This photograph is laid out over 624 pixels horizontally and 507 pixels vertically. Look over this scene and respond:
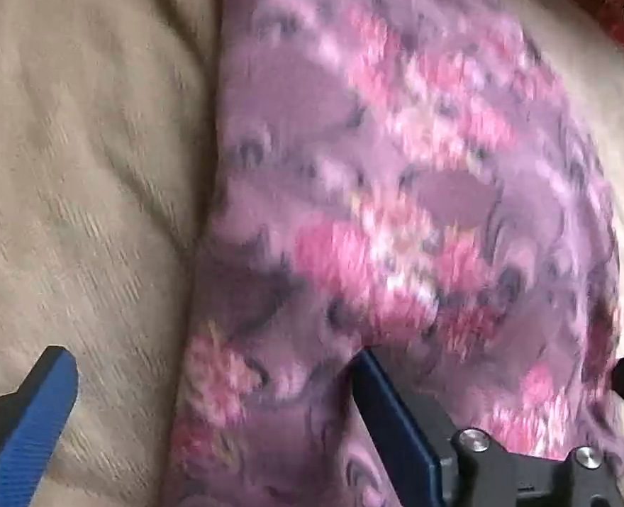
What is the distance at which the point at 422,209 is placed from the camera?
0.141 metres

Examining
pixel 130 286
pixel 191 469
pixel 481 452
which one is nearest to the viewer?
pixel 481 452

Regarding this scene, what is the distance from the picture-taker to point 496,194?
0.154 m

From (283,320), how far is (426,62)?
0.403 ft

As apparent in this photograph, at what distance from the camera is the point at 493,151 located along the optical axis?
16.2cm

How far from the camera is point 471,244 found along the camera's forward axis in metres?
0.143

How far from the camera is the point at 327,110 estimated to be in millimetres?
139

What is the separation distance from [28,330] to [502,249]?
16.6 centimetres

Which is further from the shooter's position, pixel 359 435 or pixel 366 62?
pixel 366 62

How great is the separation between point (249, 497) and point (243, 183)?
3.63 inches

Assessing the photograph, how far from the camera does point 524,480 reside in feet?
0.248

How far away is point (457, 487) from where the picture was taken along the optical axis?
74 mm

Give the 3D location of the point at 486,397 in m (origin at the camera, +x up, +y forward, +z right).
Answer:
(-0.048, 0.136, 0.061)

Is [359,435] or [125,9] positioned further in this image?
[125,9]

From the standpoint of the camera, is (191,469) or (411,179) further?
(411,179)

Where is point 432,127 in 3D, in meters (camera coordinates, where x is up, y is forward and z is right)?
(0.046, 0.155, 0.046)

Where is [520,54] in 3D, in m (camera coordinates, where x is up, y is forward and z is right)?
(0.103, 0.201, 0.119)

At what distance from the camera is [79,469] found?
0.119 m

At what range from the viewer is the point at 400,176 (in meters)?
0.142

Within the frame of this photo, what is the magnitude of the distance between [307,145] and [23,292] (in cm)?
10.8

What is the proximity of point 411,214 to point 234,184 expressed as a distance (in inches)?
2.25

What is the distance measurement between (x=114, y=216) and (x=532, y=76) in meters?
0.213

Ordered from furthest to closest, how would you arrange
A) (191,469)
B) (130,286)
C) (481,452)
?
(130,286), (191,469), (481,452)
